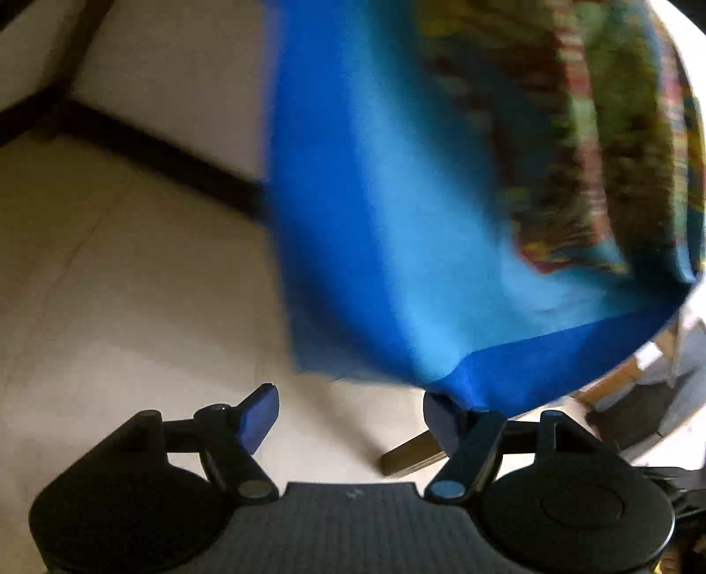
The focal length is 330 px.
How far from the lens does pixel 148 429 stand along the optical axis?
0.240ft

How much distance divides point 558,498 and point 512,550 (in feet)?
0.057

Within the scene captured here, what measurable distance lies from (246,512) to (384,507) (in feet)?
0.084

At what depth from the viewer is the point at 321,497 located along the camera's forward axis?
2.20 inches

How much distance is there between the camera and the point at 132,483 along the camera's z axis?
5.0 cm

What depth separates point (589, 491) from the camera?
4.7 centimetres

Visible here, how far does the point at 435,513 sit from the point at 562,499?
1.06 inches

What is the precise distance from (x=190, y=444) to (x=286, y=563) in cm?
5.8

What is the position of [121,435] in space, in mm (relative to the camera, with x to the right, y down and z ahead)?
(-64, 36, 69)

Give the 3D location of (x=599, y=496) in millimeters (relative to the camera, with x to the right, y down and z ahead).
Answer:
(50, 39, 45)

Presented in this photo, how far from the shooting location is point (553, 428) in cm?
7.6

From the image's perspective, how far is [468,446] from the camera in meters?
0.075

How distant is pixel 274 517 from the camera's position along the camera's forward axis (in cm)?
4.9

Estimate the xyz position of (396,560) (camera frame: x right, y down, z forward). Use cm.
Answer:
(0.6, 4.0, 4.0)

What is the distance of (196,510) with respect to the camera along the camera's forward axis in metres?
0.048

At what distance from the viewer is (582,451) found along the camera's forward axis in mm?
67
